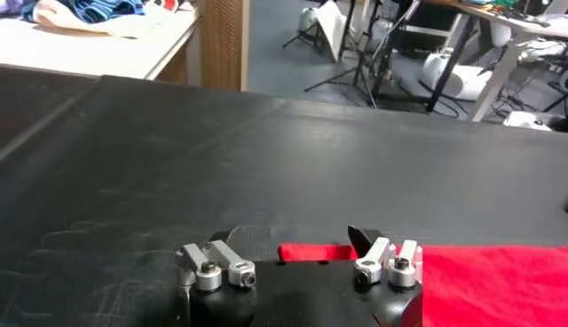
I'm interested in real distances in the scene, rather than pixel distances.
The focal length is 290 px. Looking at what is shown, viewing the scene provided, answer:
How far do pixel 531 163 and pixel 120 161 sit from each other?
463 mm

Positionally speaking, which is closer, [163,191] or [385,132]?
[163,191]

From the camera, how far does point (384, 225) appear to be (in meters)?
0.249

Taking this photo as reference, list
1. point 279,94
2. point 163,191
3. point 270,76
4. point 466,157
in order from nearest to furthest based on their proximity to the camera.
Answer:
point 163,191 → point 466,157 → point 279,94 → point 270,76

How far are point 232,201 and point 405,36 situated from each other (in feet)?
12.359

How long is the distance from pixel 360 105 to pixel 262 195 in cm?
205.8

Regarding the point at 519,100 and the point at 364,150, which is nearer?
the point at 364,150

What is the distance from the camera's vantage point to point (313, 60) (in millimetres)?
2803

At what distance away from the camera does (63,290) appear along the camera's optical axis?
17.3 cm

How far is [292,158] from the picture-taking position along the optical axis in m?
0.301

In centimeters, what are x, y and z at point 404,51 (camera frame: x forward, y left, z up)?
(343.8, -142.1, 134.2)

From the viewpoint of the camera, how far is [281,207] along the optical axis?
0.249m

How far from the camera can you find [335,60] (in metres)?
2.875

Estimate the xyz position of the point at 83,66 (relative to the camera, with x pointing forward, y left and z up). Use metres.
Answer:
(0.410, 0.285, 0.139)

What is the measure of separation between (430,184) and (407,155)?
0.152 ft

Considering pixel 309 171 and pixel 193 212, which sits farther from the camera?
pixel 309 171

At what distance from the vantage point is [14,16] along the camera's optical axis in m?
0.498

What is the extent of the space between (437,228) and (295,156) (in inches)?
5.83

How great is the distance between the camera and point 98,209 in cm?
22.1

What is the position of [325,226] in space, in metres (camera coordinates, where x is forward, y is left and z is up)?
(0.240, -0.033, -0.050)

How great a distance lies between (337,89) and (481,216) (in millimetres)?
2185

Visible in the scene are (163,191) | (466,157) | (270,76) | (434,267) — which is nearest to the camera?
(434,267)

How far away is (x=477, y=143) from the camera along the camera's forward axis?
37.6 centimetres
